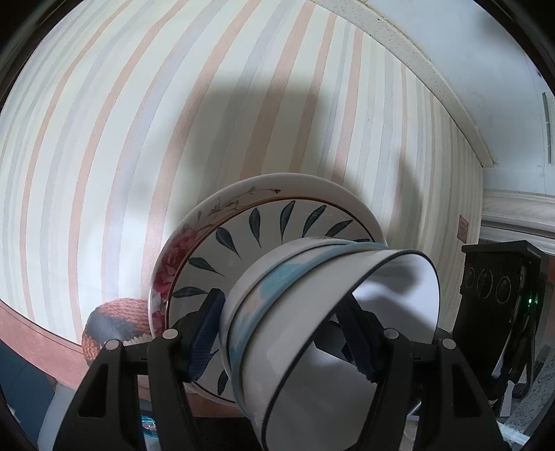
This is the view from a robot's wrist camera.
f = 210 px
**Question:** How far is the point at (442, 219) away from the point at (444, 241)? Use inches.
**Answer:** Roughly 2 inches

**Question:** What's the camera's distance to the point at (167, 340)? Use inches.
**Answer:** Roughly 3 inches

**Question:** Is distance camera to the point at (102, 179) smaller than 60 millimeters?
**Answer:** No

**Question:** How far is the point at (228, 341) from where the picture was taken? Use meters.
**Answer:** Roughly 0.09 meters

